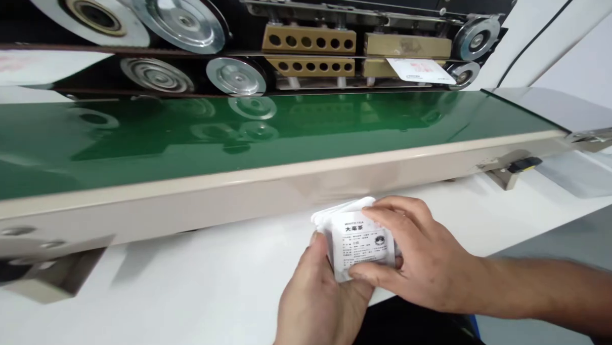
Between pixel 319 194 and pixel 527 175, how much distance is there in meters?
0.428

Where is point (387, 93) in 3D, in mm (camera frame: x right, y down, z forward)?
(114, -156, 210)

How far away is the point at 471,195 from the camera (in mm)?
202

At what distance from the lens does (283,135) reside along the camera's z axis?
10.97 inches

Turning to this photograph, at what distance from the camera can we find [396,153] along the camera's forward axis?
0.125 metres

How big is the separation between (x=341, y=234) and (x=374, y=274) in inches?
2.16

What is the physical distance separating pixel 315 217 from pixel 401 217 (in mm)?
92

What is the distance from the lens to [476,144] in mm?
110

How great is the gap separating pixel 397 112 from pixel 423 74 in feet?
0.322

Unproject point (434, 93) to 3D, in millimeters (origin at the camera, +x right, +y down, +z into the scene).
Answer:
(196, -169, 202)

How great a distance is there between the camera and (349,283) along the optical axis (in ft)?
0.530

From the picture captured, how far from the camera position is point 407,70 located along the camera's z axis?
0.139 metres

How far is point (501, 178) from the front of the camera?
177mm

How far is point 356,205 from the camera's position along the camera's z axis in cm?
16.8

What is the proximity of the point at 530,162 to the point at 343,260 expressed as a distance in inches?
11.27

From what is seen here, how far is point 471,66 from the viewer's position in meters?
0.157

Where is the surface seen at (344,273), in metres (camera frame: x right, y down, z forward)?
(0.037, 0.132, 0.160)
